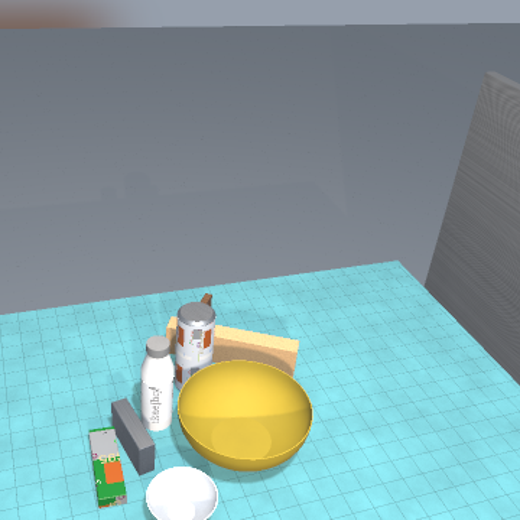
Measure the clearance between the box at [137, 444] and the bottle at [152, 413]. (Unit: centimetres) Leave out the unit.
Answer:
1.8
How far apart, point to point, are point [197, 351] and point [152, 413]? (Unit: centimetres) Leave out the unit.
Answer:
10.2
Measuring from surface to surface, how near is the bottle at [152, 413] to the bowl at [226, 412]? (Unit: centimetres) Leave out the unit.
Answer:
1.2
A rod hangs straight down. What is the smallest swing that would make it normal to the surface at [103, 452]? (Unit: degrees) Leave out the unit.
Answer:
0
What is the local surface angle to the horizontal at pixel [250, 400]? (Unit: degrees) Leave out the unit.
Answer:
38
